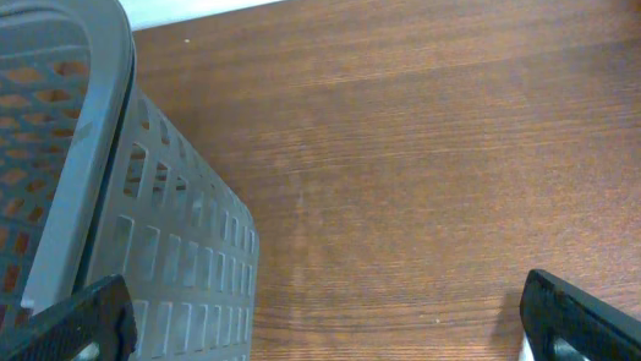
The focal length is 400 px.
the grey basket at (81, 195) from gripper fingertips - 101 millimeters.
